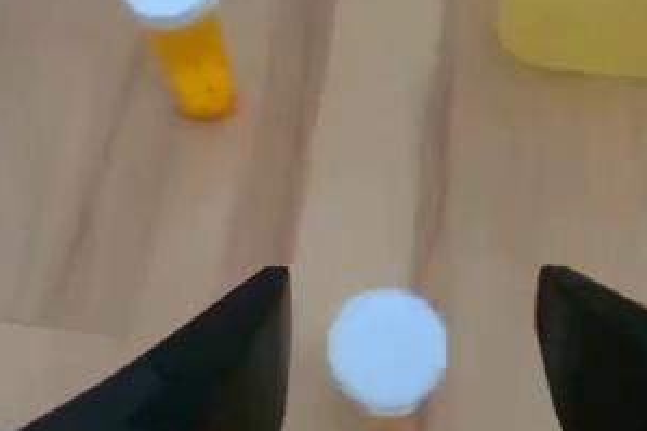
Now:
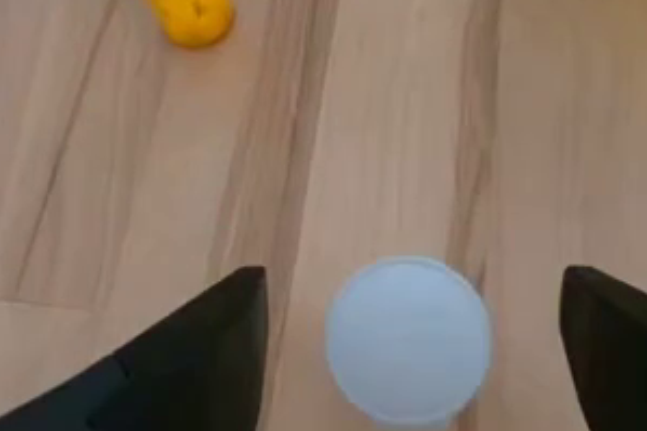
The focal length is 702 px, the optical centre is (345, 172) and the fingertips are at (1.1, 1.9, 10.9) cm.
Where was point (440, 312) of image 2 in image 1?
[410, 328]
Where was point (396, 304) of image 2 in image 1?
[378, 323]
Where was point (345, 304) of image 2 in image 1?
[337, 325]
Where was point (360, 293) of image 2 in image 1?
[348, 316]
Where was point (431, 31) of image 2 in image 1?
[396, 109]
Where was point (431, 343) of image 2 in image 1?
[406, 347]
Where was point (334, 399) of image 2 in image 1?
[329, 403]
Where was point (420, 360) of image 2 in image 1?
[399, 359]
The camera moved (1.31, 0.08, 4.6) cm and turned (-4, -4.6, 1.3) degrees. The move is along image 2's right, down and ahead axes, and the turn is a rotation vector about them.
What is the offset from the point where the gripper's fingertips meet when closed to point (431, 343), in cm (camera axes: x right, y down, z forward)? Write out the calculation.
Same point in image 1: (406, 347)
Lens distortion: small
Corrected for the turn = (406, 347) rotated by (4, 4.6, -1.3) degrees = (465, 295)
Shift in y = 295 − 343 = -48 px
Pixels from centre = 295 − 172 = 123 px
Depth = (focal length × move down − pixels from centre × move ahead) ÷ shift = (702 × 0.08 − 123 × 4.6) ÷ (-48) = (56.16 − 565.8) ÷ (-48) = -509.64 ÷ (-48) = 10.6 cm
Right of the camera = (x − centre x) × depth ÷ focal length = (431 − 345) × 10.6 ÷ 702 = 1.3 cm
Down from the camera = (y − centre y) × depth ÷ focal length = (343 − 172) × 10.6 ÷ 702 = 2.6 cm
From the fingertips = (right, down, depth) − fingertips = (1.3, 2.6, 10.6) − (1.1, 1.9, 10.9) = (0.2, 0.7, -0.3) cm
Between the fingers? yes
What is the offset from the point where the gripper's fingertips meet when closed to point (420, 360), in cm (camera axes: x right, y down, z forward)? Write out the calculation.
Same point in image 1: (399, 359)
Lens distortion: small
Corrected for the turn = (399, 359) rotated by (4, 4.6, -1.3) degrees = (459, 307)
Shift in y = 307 − 360 = -53 px
Pixels from centre = 307 − 172 = 135 px
Depth = (focal length × move down − pixels from centre × move ahead) ÷ shift = (702 × 0.08 − 135 × 4.6) ÷ (-53) = (56.16 − 621) ÷ (-53) = -564.84 ÷ (-53) = 10.7 cm
Right of the camera = (x − centre x) × depth ÷ focal length = (420 − 345) × 10.7 ÷ 702 = 1.1 cm
Down from the camera = (y − centre y) × depth ÷ focal length = (360 − 172) × 10.7 ÷ 702 = 2.9 cm
From the fingertips = (right, down, depth) − fingertips = (1.1, 2.9, 10.7) − (1.1, 1.9, 10.9) = (0.0, 1.0, -0.2) cm
Between the fingers? yes
